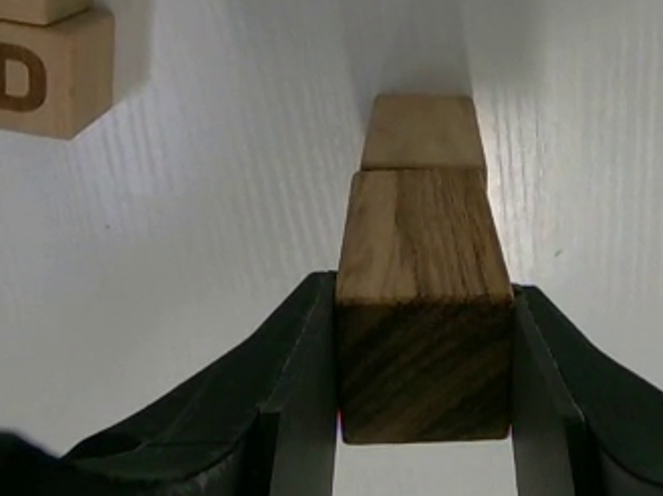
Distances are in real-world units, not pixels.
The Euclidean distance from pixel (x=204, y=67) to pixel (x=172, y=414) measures 16 centimeters.
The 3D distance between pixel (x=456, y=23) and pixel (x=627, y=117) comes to 6 centimeters.
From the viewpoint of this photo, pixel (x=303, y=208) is 25 centimeters away.
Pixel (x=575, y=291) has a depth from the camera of 26 centimeters.
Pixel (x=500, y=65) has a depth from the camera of 23 centimeters.
